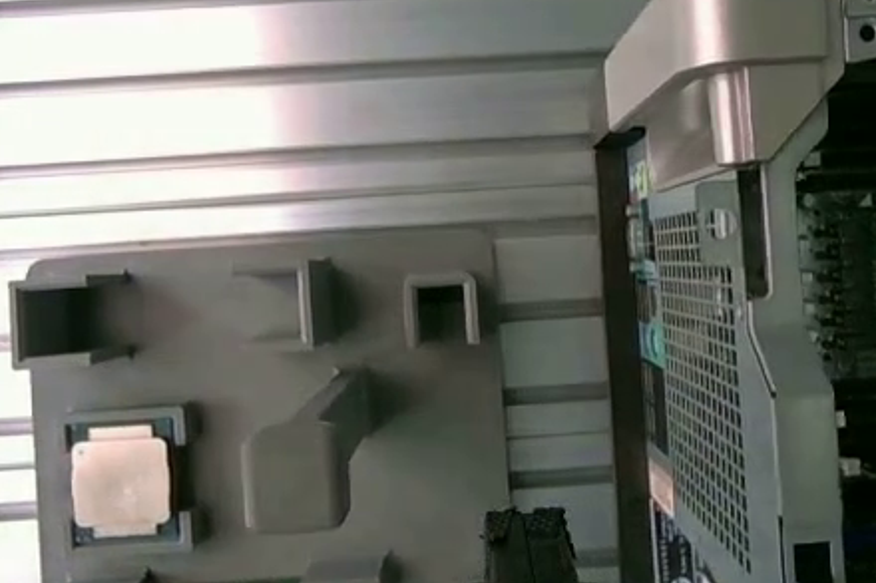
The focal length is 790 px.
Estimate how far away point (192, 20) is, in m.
0.377
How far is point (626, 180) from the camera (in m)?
0.359
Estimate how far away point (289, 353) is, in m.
0.366
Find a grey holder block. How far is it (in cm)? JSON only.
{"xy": [293, 458], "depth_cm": 22.7}
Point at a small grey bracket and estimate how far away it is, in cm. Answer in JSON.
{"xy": [440, 303], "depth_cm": 35.9}
